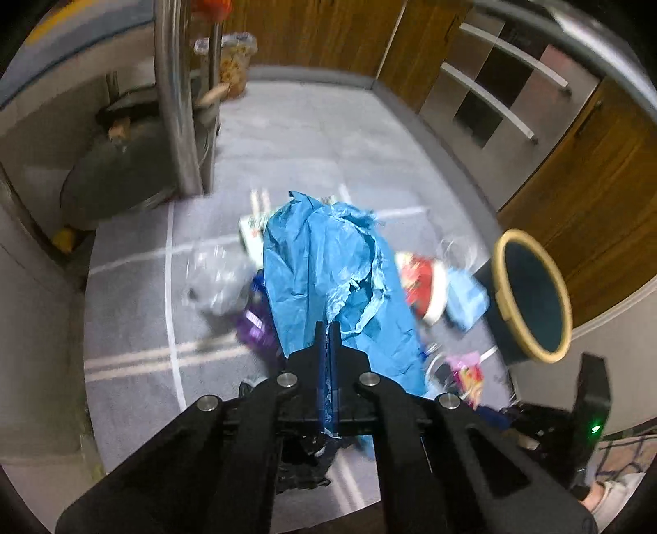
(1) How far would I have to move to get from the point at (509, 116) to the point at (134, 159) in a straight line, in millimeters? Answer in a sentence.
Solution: As the crow flies, the point at (509, 116) to the point at (134, 159) is 969 mm.
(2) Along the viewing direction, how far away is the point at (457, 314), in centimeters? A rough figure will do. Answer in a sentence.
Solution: The range from the camera to the point at (457, 314) is 28 cm.
